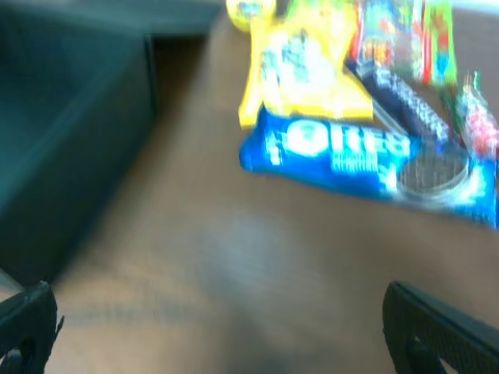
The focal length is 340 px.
If the box at (x=0, y=136) were shoved to the right across the picture, would it head toward the edge or the middle?
Answer: the middle
If the hand sits mid-frame, which side of it, left or right, has more room to spare because of the box at (x=0, y=136)?
Answer: right
